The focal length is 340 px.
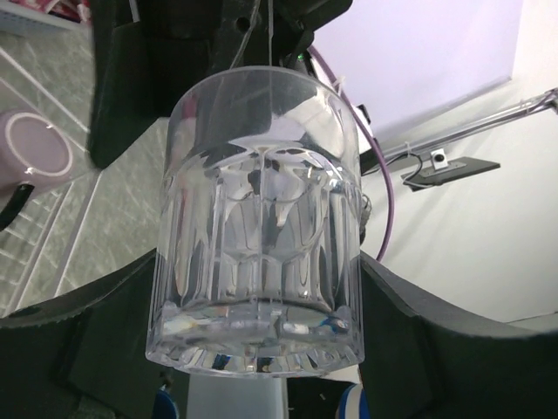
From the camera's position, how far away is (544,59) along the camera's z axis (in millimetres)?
902

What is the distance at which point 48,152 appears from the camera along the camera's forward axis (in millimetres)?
353

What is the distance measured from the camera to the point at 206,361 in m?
0.11

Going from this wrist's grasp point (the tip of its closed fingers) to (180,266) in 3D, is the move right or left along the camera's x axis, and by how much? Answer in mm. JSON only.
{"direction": "left", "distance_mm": 25}

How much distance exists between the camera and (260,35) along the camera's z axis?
17.6cm

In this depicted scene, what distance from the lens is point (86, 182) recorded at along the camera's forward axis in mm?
558

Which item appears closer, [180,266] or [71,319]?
[71,319]

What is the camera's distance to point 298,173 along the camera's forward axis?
11.7 cm

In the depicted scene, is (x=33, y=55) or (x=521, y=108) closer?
(x=33, y=55)

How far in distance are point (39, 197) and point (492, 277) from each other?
180.3 centimetres

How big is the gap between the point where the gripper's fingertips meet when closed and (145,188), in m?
0.61

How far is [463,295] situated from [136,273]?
1.94 meters

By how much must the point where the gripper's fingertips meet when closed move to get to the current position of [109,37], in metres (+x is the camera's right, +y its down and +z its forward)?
(-0.077, -0.103, 0.016)

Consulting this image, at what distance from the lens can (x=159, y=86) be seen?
205mm

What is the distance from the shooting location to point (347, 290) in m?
0.11

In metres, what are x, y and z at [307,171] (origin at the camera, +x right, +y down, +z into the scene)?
(0.010, -0.014, 0.118)

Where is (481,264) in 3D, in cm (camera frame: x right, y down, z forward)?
(92.8, 23.8, 154.1)

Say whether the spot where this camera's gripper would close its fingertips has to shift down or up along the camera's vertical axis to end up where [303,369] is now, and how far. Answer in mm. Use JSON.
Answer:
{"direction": "down", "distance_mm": 37}

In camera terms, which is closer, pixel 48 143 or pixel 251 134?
pixel 251 134

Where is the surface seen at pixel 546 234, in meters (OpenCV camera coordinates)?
(1.117, 0.094, 1.404)

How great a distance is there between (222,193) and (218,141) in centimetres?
2.0

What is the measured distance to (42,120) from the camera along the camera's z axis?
0.36 meters

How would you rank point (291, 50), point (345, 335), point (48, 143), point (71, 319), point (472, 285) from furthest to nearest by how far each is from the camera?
point (472, 285)
point (48, 143)
point (291, 50)
point (345, 335)
point (71, 319)

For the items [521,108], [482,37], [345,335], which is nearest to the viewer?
[345,335]

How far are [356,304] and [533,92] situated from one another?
1.18 meters

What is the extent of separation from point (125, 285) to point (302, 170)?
2.60 inches

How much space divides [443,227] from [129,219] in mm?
1198
